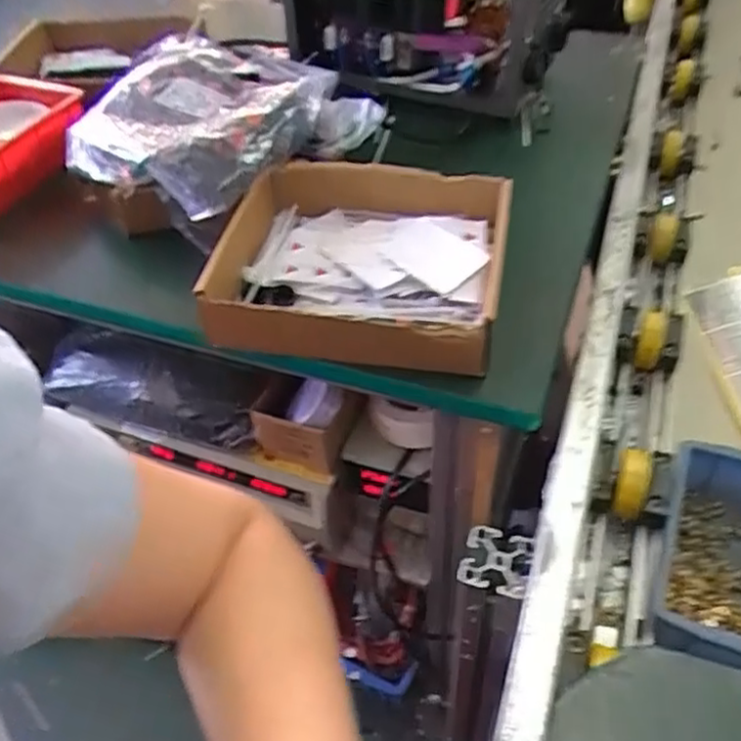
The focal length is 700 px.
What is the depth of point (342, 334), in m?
0.53
